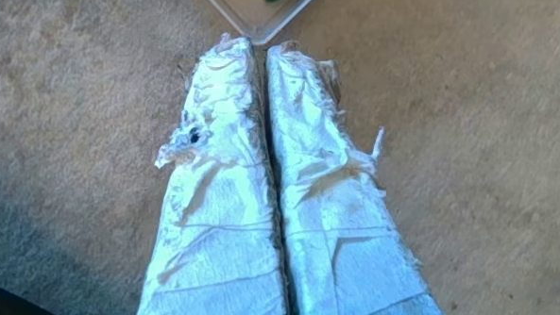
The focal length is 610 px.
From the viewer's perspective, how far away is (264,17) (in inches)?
21.20

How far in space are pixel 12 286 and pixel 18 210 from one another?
7.3 cm

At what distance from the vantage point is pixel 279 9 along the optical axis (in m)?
0.535

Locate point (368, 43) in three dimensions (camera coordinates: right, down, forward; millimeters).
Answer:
(79, -104, 558)

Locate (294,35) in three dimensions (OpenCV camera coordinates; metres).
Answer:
(0.011, -0.111, 0.549)

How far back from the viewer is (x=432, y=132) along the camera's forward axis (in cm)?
57.7

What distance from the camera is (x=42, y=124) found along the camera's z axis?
21.30 inches

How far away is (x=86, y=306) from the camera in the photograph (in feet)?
1.881

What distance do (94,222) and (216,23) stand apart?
0.217 metres

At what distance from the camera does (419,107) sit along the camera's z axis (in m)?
0.572

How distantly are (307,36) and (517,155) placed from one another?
0.222 m

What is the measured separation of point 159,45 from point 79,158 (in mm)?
129

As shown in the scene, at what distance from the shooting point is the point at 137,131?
55.0 centimetres

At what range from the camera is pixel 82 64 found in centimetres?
53.5

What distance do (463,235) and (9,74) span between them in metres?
0.446

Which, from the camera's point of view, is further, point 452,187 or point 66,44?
point 452,187

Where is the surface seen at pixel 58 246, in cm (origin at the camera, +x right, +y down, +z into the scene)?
(-21.0, 8.4, 56.1)

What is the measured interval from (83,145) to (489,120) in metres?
0.374

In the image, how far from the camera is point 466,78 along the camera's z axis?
22.50 inches
